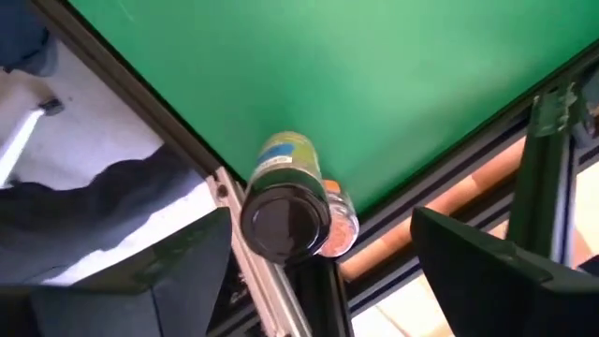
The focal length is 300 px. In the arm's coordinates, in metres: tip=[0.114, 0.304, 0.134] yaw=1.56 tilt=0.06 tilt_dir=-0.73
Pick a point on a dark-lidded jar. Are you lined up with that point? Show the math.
Dark-lidded jar: at (284, 214)
Going straight down, the gripper lands at: (319, 121)
Error right in the image ≈ -0.019 m
Error up in the image ≈ -0.018 m
Image right, in the arm's axes = (cos(yaw), sin(yaw)) = (cos(1.56), sin(1.56)) = (0.011, 1.000)
Image up, in the arm's axes = (-sin(yaw), cos(yaw)) = (-1.000, 0.011)
Move = error right × image right + error up × image up = -0.019 × (0.011, 1.000) + (-0.018) × (-1.000, 0.011) = (0.018, -0.019) m
Target = tip + move = (0.114, 0.304) + (0.018, -0.019) = (0.132, 0.285) m
Distance to move = √(0.018² + (-0.019)²) = 0.026 m
Lined up (within 0.02 m)? 0.026 ≥ 0.02, so no
